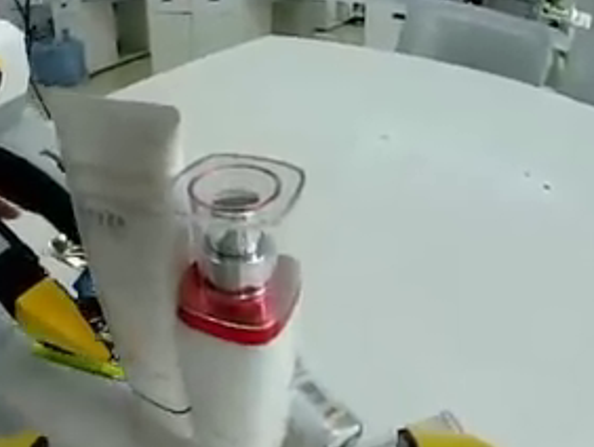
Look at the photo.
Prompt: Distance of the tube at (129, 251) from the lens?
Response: Approx. 15.4 centimetres.

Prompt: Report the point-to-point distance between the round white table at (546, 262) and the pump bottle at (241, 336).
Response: Approx. 34.9 centimetres.

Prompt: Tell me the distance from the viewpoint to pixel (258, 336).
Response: Approx. 13.7 centimetres.

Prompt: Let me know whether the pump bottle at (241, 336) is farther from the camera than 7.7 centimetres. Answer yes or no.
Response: Yes.

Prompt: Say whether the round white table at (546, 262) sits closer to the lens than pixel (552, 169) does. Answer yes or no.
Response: Yes.

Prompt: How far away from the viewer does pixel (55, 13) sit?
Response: Approx. 302.3 centimetres.

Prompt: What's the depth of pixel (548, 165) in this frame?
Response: Approx. 55.6 centimetres.

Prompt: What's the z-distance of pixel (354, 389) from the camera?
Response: Approx. 26.0 centimetres.

